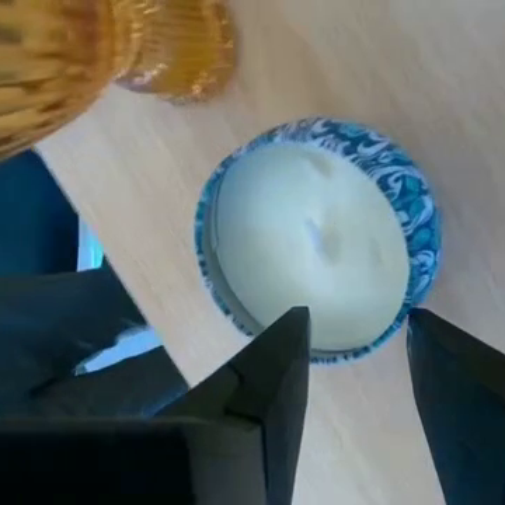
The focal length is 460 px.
The amber holder at [28, 63] lies at roughly 7.9 centimetres from the camera.
Measured against the claw, the amber holder at [28, 63] lies left.
